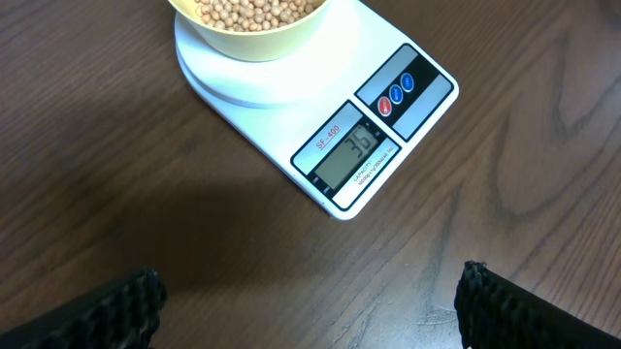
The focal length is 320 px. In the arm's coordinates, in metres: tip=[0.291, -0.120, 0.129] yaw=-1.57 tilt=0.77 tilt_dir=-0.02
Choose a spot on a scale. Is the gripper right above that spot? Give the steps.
Scale: at (335, 107)
Going straight down, the gripper lands at: (306, 280)
Gap right in the image ≈ 0.019 m
Gap up in the image ≈ 0.125 m
Image right, in the arm's axes = (cos(yaw), sin(yaw)) = (cos(-1.57), sin(-1.57)) = (0.001, -1.000)
Image up, in the arm's axes = (-sin(yaw), cos(yaw)) = (1.000, 0.001)
Move = gap right × image right + gap up × image up = 0.019 × (0.001, -1.000) + 0.125 × (1.000, 0.001) = (0.125, -0.019) m
Goal = tip + move = (0.291, -0.120) + (0.125, -0.019) = (0.416, -0.139) m
Length of the move = √(0.125² + (-0.019)²) = 0.126 m
Lined up (within 0.02 m)? 0.126 ≥ 0.02, so no
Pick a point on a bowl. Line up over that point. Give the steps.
Bowl: at (253, 47)
Going straight down, the gripper lands at: (306, 280)
Gap right in the image ≈ -0.039 m
Gap up in the image ≈ 0.148 m
Image right, in the arm's axes = (cos(yaw), sin(yaw)) = (cos(-1.57), sin(-1.57)) = (0.001, -1.000)
Image up, in the arm's axes = (-sin(yaw), cos(yaw)) = (1.000, 0.001)
Move = gap right × image right + gap up × image up = -0.039 × (0.001, -1.000) + 0.148 × (1.000, 0.001) = (0.148, 0.039) m
Goal = tip + move = (0.291, -0.120) + (0.148, 0.039) = (0.439, -0.081) m
Length of the move = √(0.148² + 0.039²) = 0.153 m
Already lined up (within 0.02 m)? 0.153 ≥ 0.02, so no
